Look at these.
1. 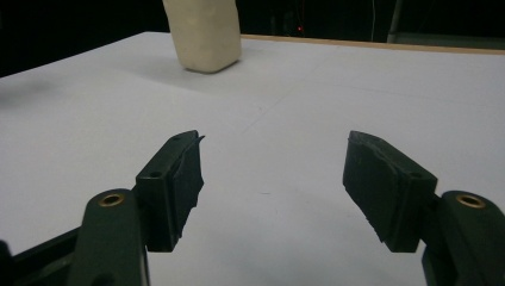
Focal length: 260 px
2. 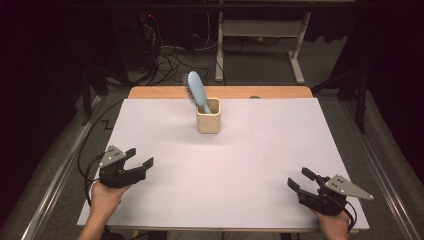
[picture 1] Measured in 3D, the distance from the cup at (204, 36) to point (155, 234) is 12.3 inches.
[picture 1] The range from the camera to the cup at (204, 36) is 13.3 inches.
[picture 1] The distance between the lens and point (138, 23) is 42.4 inches.
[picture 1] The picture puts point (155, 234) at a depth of 2.9 inches.
